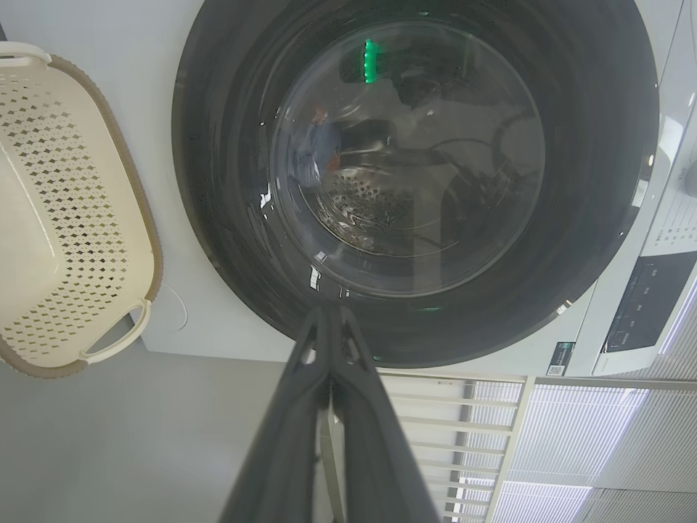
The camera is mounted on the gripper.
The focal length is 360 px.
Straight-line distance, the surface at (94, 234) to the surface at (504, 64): 51.0 centimeters.
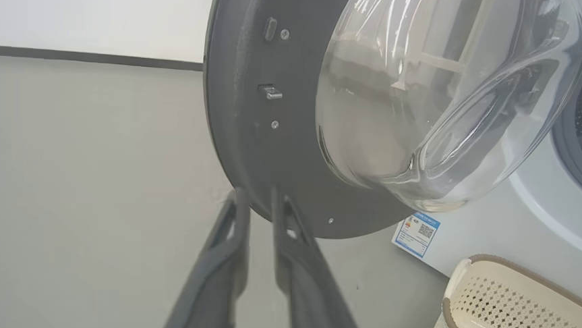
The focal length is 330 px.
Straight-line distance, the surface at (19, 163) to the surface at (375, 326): 91.8 centimeters.
